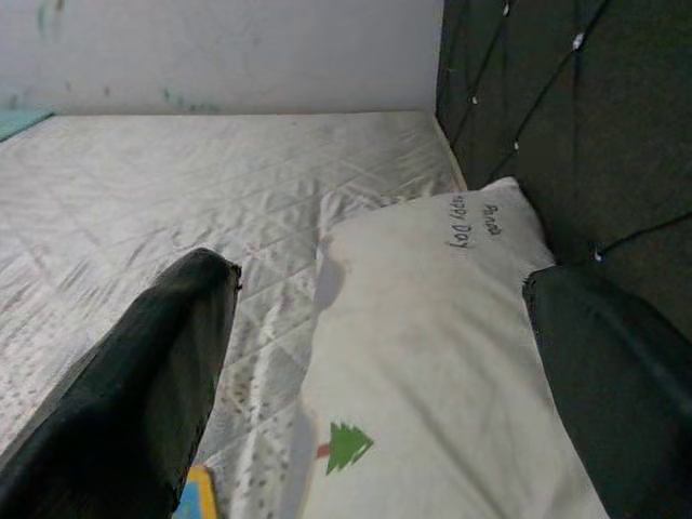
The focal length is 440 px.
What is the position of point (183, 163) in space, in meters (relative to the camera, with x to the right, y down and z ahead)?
(-0.417, -0.228, 1.093)

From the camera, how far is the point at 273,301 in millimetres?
699

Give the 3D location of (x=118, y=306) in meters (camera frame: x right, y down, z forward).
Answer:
(-0.368, 0.082, 0.693)

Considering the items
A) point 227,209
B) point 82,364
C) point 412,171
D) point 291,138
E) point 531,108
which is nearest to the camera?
point 82,364

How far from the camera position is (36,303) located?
700 millimetres

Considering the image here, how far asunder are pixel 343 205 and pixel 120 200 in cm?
49.1

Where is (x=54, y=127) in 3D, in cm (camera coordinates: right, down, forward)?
(-89.1, -38.6, 131.3)

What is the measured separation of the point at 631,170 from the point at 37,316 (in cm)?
81.7

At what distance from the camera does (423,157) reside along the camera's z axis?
3.573 ft

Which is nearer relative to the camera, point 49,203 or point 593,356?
point 593,356

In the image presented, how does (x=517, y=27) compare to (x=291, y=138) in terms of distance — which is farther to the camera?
(x=291, y=138)

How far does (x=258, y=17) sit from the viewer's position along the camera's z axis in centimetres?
124.7

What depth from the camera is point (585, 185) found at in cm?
49.7

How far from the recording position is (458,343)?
39.2cm

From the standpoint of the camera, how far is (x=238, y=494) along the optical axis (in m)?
0.467

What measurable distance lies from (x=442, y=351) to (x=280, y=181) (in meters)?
0.717

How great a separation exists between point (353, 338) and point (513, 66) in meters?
0.530

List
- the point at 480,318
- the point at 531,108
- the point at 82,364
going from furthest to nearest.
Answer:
the point at 531,108
the point at 480,318
the point at 82,364

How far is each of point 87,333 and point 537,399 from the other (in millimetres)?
618

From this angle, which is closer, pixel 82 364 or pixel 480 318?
pixel 82 364

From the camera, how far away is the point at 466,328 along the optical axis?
0.404 metres

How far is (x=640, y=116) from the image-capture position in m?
0.404

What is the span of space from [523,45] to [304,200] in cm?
49.9
